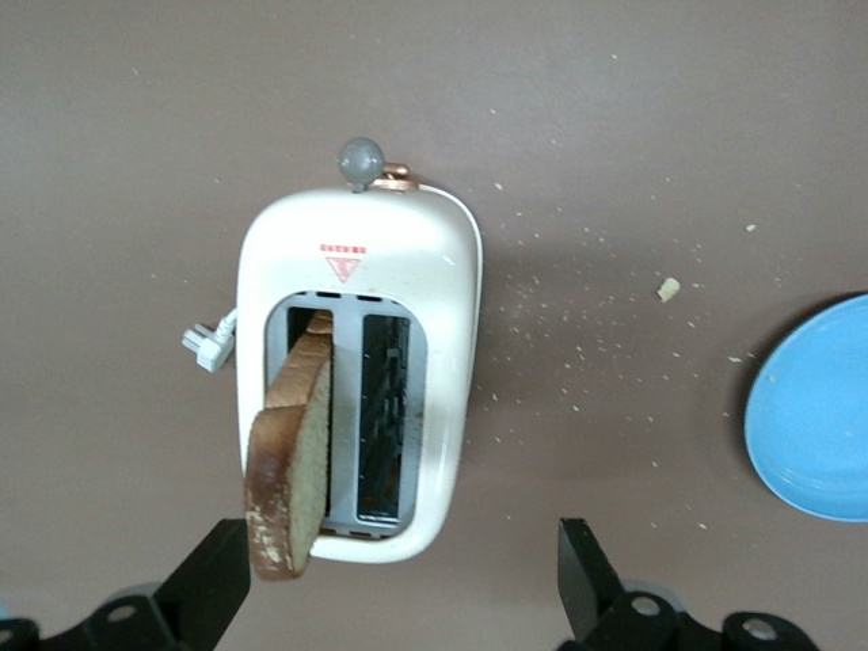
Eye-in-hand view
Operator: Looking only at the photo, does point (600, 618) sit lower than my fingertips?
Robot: Yes
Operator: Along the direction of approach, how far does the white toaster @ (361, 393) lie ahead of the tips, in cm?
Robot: 13.0 cm
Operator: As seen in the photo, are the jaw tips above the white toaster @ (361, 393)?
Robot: No
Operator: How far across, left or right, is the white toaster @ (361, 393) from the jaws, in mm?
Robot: Left 33 mm
